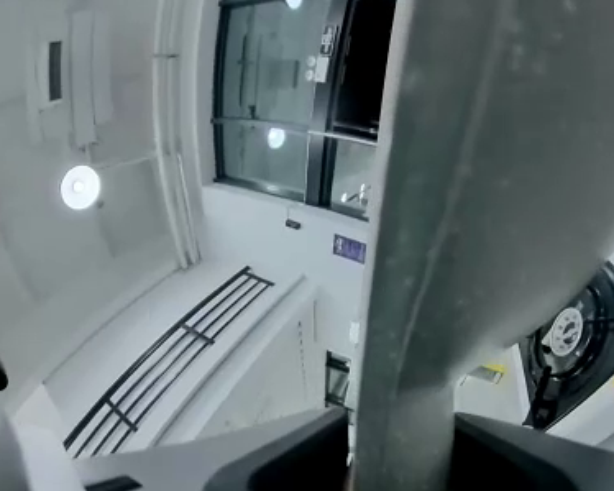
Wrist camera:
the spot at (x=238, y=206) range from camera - 12.2 feet.
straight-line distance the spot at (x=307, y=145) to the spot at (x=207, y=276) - 8.0 feet.
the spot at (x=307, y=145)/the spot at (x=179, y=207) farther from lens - The spot at (x=179, y=207).
